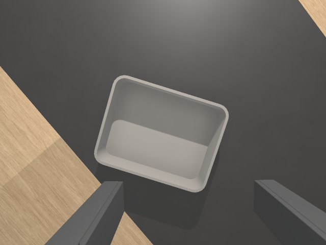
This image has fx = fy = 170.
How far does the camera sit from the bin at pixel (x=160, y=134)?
Roughly 396 millimeters
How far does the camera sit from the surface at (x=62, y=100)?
Roughly 398 millimeters
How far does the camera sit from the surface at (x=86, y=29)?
Roughly 384 millimeters
